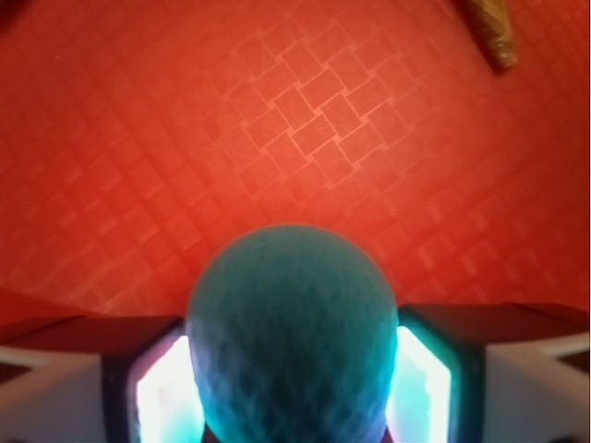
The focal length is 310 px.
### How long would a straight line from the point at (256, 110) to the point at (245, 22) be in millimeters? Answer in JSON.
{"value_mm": 28}

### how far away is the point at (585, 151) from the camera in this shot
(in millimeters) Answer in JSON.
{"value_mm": 88}

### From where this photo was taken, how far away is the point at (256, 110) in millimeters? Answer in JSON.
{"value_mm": 92}

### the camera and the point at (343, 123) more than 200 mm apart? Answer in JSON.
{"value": false}

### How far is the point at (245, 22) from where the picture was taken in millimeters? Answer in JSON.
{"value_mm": 92}

